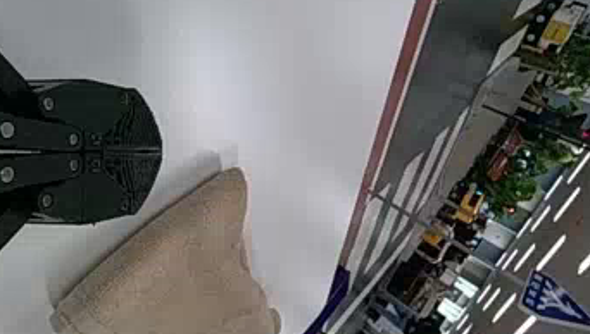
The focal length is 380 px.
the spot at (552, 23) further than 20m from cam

No.

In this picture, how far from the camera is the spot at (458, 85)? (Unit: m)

4.49m.

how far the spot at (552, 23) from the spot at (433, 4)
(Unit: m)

5.49m.

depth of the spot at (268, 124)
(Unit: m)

0.36m.

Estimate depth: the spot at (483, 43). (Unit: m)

4.55m.

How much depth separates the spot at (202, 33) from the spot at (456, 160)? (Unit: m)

6.78m.

